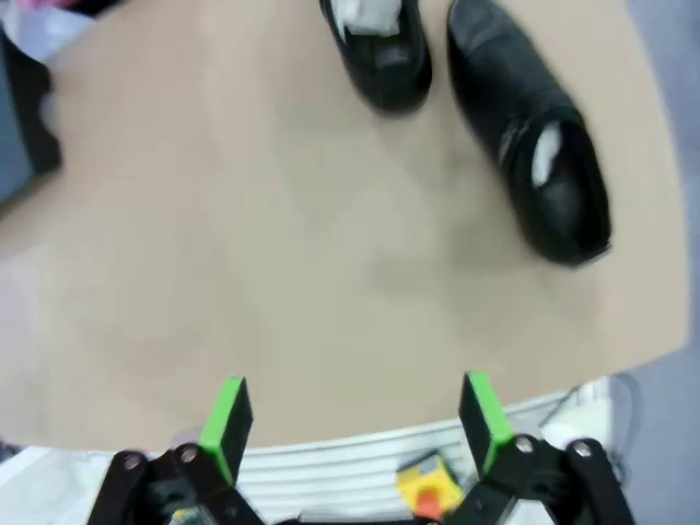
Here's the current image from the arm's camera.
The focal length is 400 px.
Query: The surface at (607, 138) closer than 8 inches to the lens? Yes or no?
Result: No
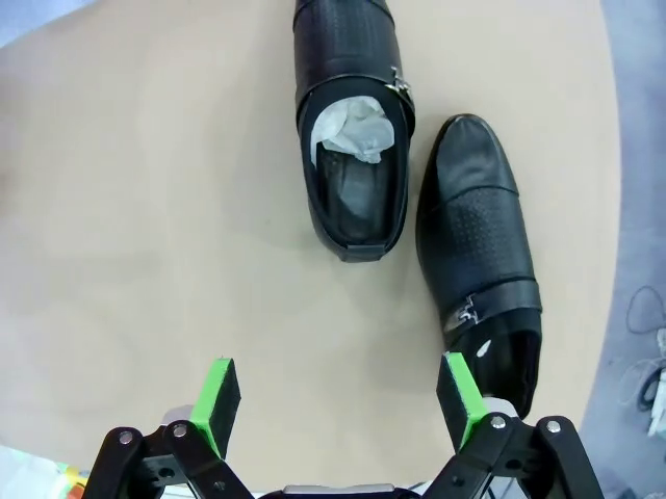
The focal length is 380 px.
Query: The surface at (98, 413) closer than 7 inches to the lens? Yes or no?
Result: No
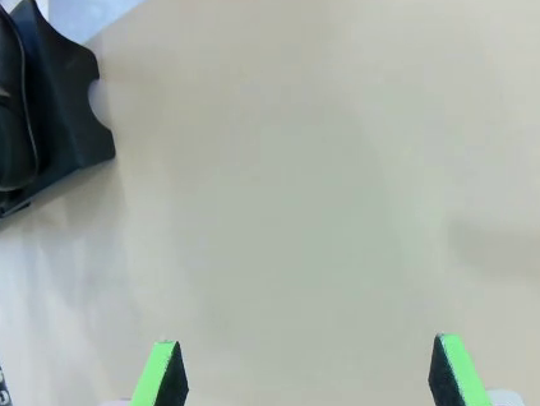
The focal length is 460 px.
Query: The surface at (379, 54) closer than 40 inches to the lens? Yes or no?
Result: Yes
